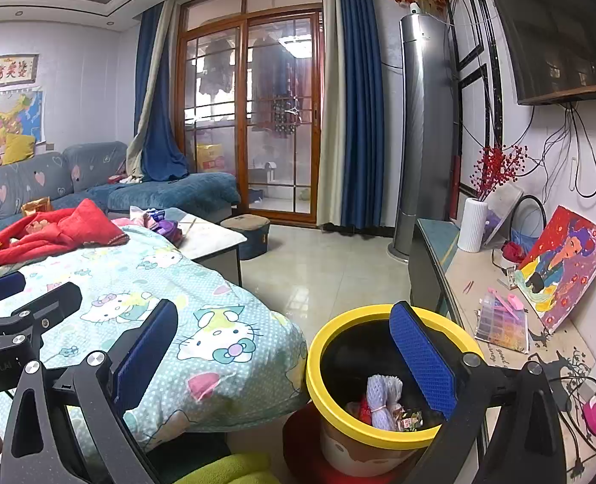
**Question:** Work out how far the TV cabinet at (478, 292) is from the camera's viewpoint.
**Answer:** 0.60 metres

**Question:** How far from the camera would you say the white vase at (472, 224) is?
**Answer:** 0.82 metres

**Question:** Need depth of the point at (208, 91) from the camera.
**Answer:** 2.38 metres

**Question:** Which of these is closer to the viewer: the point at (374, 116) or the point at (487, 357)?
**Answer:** The point at (487, 357)

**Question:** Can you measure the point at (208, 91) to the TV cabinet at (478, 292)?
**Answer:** 2.91 metres

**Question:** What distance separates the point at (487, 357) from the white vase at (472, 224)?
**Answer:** 0.59 metres

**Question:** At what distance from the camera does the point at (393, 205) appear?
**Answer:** 2.08 metres

